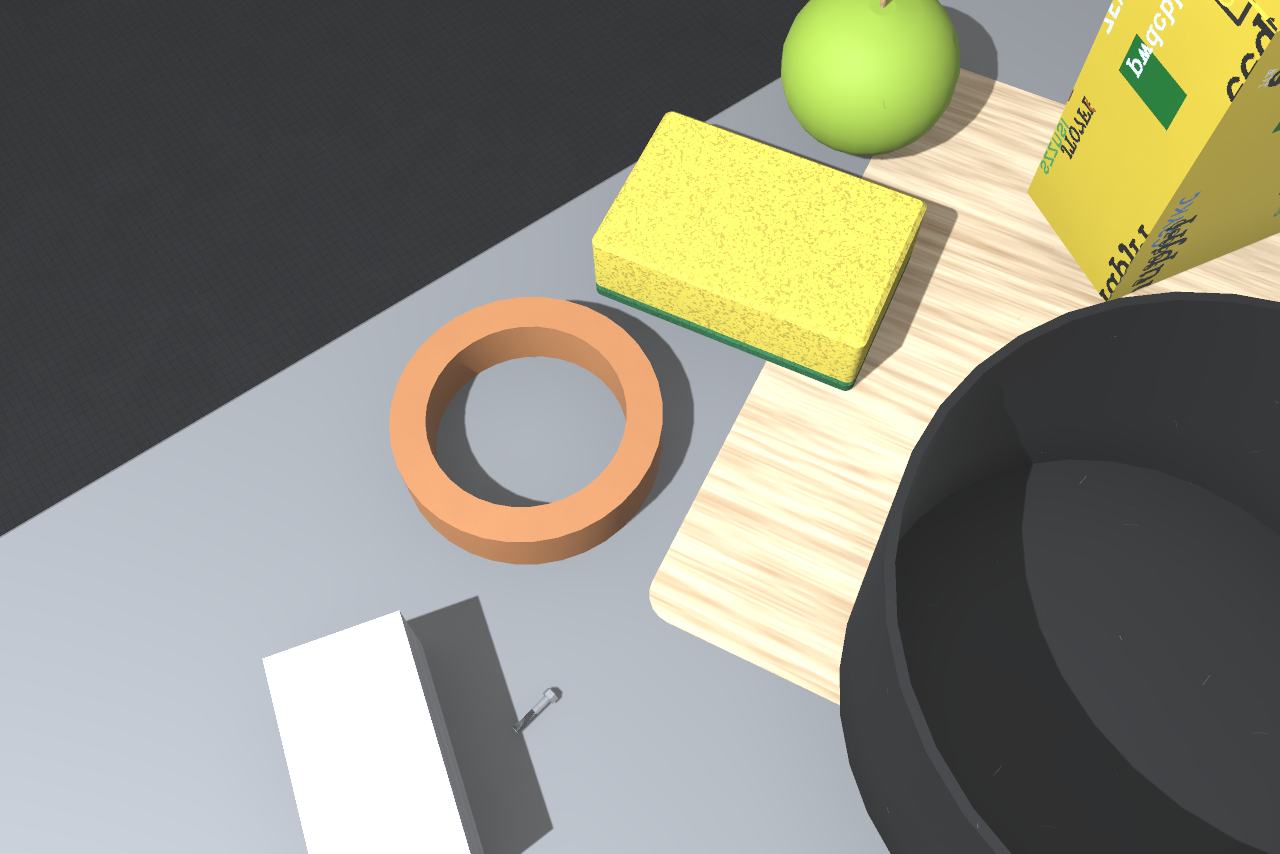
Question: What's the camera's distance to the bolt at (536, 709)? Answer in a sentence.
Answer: The z-distance from the camera to the bolt at (536, 709) is 42.6 cm.

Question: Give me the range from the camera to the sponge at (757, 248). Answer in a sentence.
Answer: From the look of it, the sponge at (757, 248) is 46.7 cm from the camera.

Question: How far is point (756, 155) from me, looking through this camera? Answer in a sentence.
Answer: The range from the camera to point (756, 155) is 48.7 cm.

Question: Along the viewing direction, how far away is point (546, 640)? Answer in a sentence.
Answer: Relative to the camera, point (546, 640) sits at a depth of 44.0 cm.

